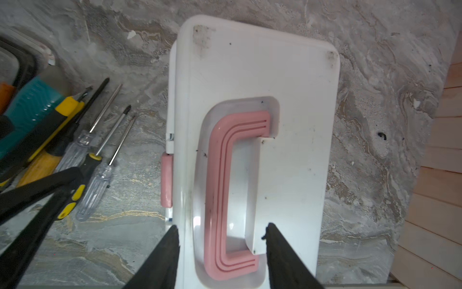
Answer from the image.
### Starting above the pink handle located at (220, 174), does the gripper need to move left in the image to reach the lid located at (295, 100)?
No.

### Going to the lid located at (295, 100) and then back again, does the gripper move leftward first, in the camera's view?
No.

